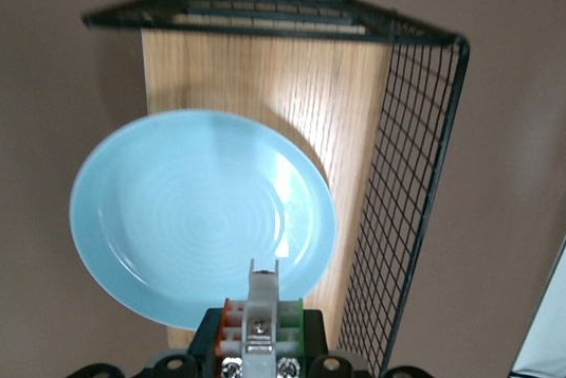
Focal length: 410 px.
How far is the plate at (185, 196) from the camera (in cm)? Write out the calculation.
True size ≈ 18.2 cm
Opposite edges: (77, 250), (323, 178)
Size in pixels = sqrt((323 - 77)^2 + (250 - 178)^2) = 256 px
Depth = focal length * true size / size in pixels = 410 * 18.2 / 256 = 29.1 cm
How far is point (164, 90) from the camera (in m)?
0.264
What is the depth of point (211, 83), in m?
0.264
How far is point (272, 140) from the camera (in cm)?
26.7
